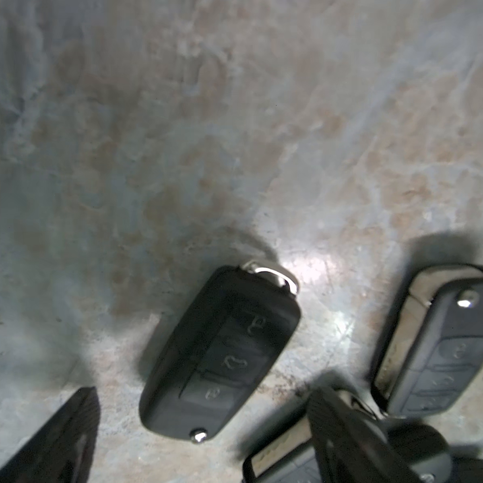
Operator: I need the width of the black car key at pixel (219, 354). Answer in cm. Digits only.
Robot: 3.3
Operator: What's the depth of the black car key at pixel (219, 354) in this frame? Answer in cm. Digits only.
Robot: 8.5
